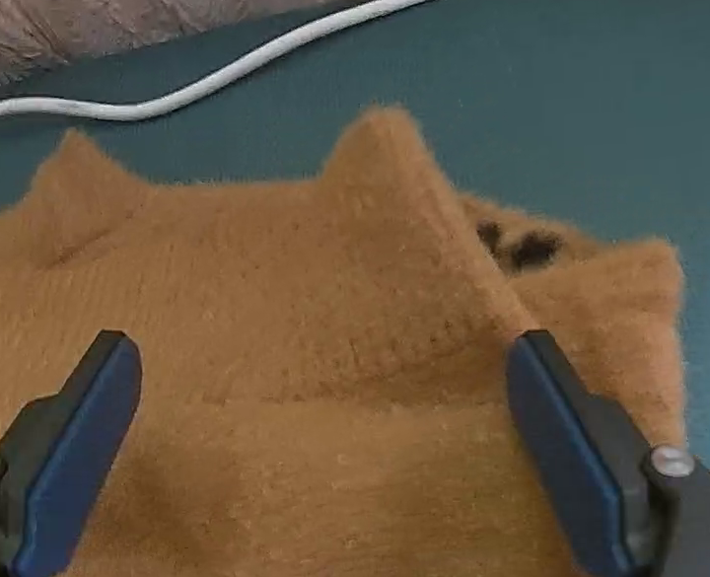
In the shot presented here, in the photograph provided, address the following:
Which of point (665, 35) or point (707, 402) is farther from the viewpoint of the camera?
point (665, 35)

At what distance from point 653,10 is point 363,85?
0.14 m

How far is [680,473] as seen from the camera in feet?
0.24

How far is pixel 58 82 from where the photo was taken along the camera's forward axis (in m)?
0.28

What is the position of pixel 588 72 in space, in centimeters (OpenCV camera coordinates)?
(9.3, -8.1, 21.6)

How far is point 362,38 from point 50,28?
19.1 centimetres

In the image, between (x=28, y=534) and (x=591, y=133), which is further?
(x=591, y=133)

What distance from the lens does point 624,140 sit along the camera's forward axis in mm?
195

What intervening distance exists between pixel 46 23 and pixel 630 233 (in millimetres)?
322

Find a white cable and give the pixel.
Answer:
(235,70)

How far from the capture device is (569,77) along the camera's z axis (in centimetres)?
21.6

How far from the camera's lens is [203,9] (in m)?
0.31

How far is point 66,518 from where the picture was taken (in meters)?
0.08

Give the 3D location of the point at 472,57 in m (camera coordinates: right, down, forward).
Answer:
(0.049, -0.093, 0.233)

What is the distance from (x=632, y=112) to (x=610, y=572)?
0.18 metres

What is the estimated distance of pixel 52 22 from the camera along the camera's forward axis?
0.30 m

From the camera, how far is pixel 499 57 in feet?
0.75

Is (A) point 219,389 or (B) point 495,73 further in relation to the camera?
(B) point 495,73
